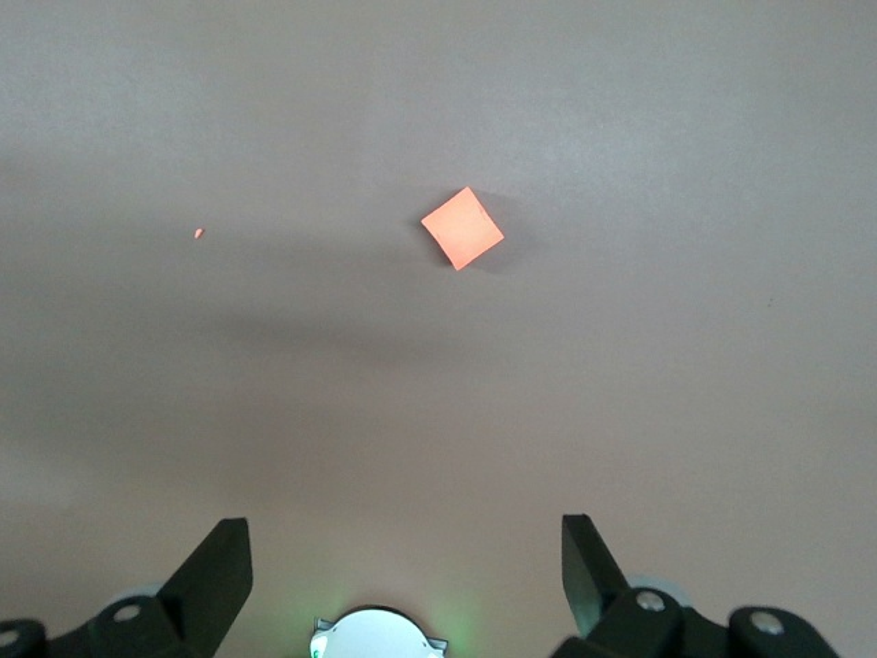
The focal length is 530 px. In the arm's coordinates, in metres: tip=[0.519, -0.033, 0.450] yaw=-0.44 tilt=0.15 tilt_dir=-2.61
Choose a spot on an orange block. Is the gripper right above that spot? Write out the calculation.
Orange block: at (463, 228)
Spot straight below the gripper: (463, 286)
Error right in the picture ≈ 0.002 m
Error up in the picture ≈ 0.068 m
Picture right, in the arm's axes = (cos(yaw), sin(yaw)) = (cos(-0.44), sin(-0.44)) = (0.905, -0.426)
Picture up, in the arm's axes = (-sin(yaw), cos(yaw)) = (0.426, 0.905)
Move = error right × picture right + error up × picture up = 0.002 × (0.905, -0.426) + 0.068 × (0.426, 0.905) = (0.031, 0.061) m
Goal = tip + move = (0.519, -0.033) + (0.031, 0.061) = (0.550, 0.028) m
Distance to move = √(0.031² + 0.061²) = 0.068 m
Lined up (within 0.02 m)? 0.068 ≥ 0.02, so no
